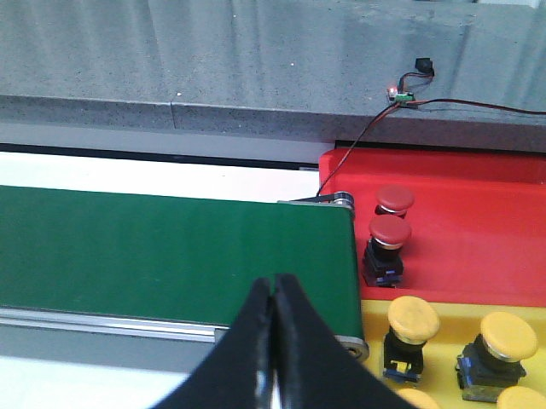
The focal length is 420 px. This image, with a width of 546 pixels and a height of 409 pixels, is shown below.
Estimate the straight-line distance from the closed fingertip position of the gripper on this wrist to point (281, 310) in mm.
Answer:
26

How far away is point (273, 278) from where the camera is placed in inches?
13.86

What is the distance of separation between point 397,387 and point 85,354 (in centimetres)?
26.7

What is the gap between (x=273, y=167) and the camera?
2.002 ft

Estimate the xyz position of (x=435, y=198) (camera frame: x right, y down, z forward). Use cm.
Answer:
(21.3, 0.6, 54.4)

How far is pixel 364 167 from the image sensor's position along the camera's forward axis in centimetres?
58.1

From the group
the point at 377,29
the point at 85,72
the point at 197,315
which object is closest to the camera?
the point at 197,315

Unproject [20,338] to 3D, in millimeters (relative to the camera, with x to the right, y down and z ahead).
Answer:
(-228, 131, 386)

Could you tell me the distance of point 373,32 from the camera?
79.7cm

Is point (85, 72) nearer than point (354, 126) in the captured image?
No

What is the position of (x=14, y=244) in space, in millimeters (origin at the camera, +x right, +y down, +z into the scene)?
(-229, 45, 380)

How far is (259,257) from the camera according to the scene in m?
0.370

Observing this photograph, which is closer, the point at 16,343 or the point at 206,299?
the point at 206,299

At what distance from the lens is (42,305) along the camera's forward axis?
1.075 feet

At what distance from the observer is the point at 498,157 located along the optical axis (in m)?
0.554

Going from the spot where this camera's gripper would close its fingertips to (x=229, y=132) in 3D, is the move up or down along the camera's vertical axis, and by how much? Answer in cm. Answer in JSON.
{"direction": "up", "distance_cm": 11.6}

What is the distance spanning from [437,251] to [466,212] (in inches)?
3.41

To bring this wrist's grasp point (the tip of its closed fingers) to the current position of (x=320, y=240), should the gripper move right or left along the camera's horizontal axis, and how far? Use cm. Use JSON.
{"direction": "right", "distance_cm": 4.3}

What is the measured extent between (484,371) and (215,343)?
0.674ft

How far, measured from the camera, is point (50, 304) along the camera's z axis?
328mm

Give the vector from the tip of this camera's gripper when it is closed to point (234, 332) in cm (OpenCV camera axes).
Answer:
(-1.0, -0.5, -3.3)

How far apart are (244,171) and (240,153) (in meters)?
0.028

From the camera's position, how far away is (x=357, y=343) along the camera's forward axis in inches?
11.97

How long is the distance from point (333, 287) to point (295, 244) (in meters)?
0.058

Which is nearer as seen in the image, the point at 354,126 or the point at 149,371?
the point at 149,371

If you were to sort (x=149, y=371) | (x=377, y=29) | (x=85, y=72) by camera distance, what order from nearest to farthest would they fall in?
(x=149, y=371)
(x=85, y=72)
(x=377, y=29)

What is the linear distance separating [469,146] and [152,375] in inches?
17.71
